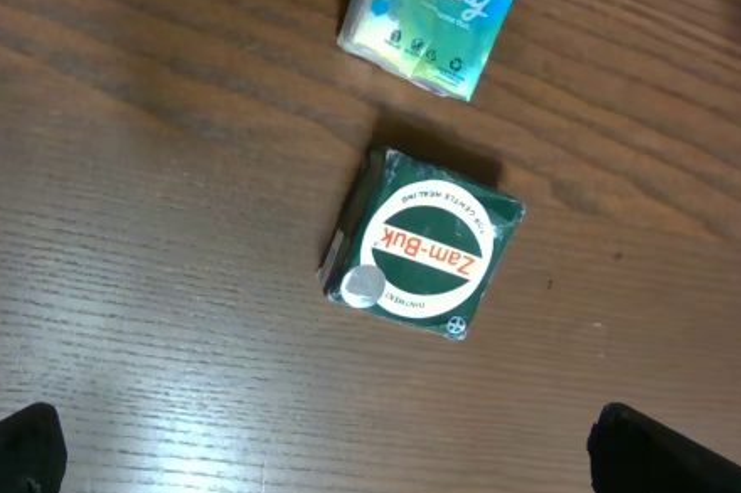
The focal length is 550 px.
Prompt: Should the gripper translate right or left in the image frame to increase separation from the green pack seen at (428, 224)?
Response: Left.

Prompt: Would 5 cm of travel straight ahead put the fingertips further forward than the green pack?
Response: No.

